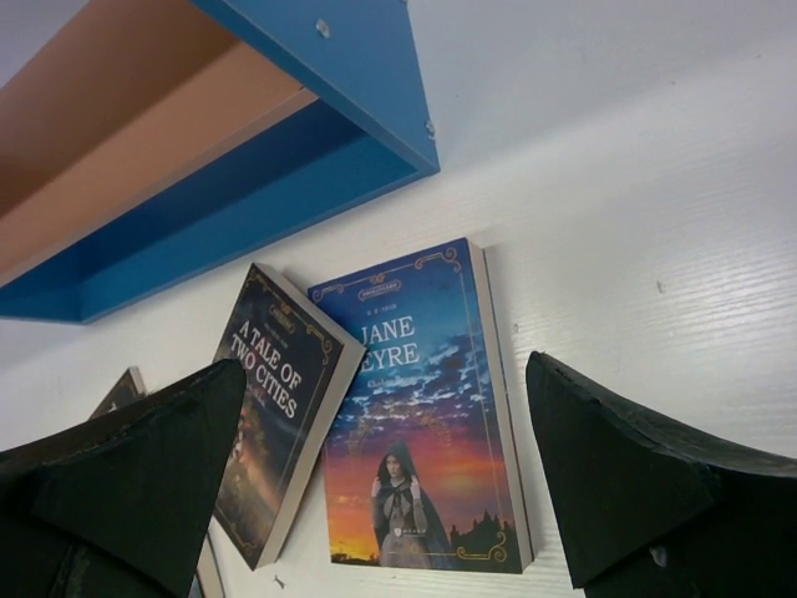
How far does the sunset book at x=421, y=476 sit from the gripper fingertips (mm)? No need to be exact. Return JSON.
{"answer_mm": 189}
